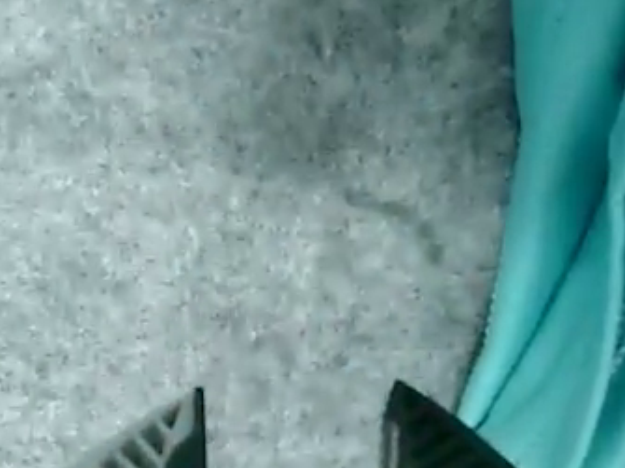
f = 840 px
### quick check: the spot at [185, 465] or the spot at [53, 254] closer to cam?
The spot at [185, 465] is closest.

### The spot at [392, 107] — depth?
It's about 158 mm away.

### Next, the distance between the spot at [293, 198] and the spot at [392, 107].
~25 mm

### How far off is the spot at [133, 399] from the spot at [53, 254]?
They're about 36 mm apart.

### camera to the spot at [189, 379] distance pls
The spot at [189, 379] sits about 176 mm away.

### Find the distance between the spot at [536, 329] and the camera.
Around 167 mm.

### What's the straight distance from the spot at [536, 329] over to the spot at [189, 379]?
Estimated: 71 mm.

